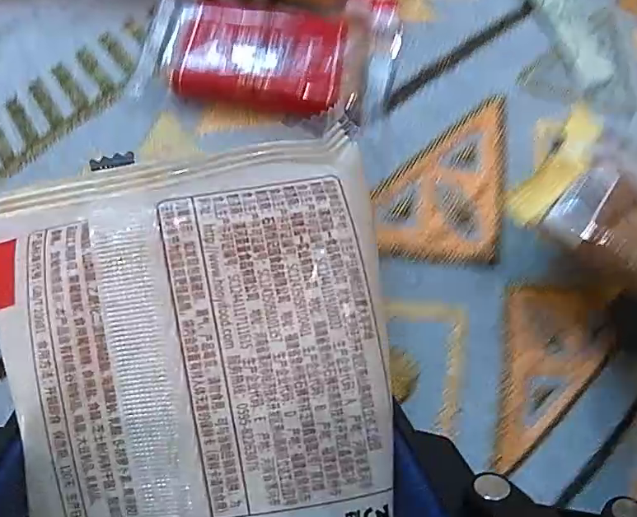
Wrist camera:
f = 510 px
Q1. How far does point (108, 440) lie from the point of view of this shot?
A1. around 91 mm

Q2. Locate the white bread packet and estimate the distance from the camera (mm). (Use "unknown" if it's out of view.)
A2. (196, 388), 97 mm

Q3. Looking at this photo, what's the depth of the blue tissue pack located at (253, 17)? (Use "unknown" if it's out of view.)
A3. unknown

